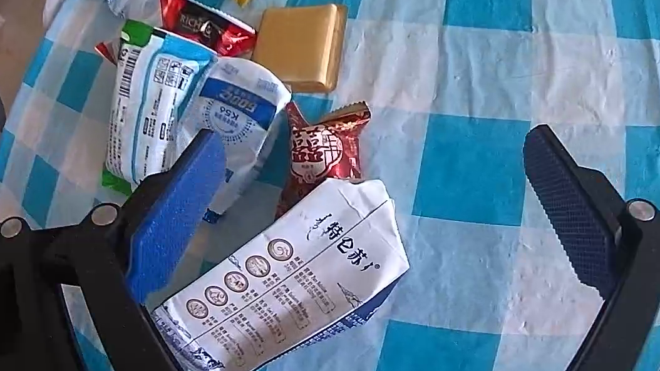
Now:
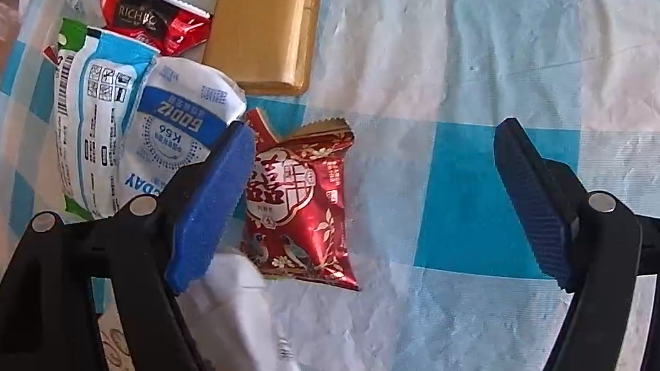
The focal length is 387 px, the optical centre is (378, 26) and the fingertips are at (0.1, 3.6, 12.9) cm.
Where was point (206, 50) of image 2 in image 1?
[253, 57]
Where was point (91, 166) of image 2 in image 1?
[148, 140]
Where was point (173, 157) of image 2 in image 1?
[230, 131]
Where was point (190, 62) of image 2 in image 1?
[248, 61]
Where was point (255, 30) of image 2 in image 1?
[295, 43]
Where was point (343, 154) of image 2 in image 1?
[359, 133]
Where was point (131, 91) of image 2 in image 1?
[191, 81]
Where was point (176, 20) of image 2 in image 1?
[227, 31]
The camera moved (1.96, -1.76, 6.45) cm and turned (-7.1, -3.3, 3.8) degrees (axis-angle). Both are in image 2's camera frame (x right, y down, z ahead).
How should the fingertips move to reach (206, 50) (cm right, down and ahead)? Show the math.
In image 1: (253, 57)
Lens distortion: too large to triangulate
Depth ≈ 17.9 cm
Right of the camera ≈ -8.5 cm
Down from the camera ≈ 1.2 cm
From the fingertips = (right, down, depth) − fingertips = (-8.5, 1.2, 17.9) − (0.1, 3.6, 12.9) = (-8.6, -2.4, 5.0) cm
Between the fingers? no
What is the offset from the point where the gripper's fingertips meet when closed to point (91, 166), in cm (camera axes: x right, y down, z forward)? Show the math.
In image 1: (148, 140)
Lens distortion: too large to triangulate
Depth ≈ 13.9 cm
Right of the camera ≈ -13.8 cm
Down from the camera ≈ 6.8 cm
From the fingertips = (right, down, depth) − fingertips = (-13.8, 6.8, 13.9) − (0.1, 3.6, 12.9) = (-13.9, 3.2, 1.0) cm
Between the fingers? no
